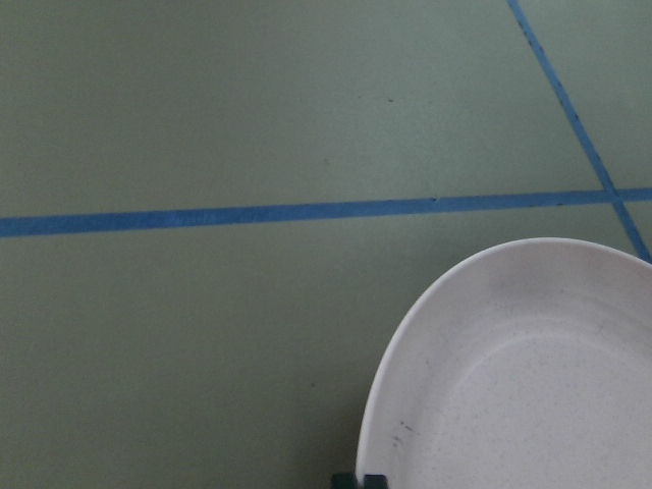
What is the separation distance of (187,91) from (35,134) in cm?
8.4

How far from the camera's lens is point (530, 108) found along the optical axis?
1.134 feet

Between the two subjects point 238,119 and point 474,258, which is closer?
point 474,258

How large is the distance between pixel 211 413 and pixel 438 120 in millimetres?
230

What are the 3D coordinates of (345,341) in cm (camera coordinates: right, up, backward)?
(0.9, -4.6, -23.0)

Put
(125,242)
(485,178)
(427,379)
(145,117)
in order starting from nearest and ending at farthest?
(427,379) < (125,242) < (145,117) < (485,178)

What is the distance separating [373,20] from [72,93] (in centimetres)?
21.3

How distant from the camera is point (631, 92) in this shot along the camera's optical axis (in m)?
0.387

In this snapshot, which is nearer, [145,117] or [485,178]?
[145,117]

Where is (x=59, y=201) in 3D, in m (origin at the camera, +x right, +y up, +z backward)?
(-0.129, 0.022, -0.229)

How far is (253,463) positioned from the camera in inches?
7.74

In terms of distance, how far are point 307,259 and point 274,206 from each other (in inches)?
1.39

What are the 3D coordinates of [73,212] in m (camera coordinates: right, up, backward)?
(-0.122, 0.017, -0.228)

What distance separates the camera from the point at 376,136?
0.977ft

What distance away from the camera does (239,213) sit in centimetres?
24.9

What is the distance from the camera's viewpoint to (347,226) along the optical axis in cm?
26.1

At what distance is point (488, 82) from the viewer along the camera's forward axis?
1.144 ft

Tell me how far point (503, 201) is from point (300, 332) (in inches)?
6.24

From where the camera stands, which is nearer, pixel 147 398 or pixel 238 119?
pixel 147 398

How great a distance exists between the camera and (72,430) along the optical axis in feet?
0.614

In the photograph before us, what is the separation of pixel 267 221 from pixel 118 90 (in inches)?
4.56

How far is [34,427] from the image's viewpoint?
0.185 metres

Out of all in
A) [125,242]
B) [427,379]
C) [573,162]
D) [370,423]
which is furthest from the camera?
[573,162]
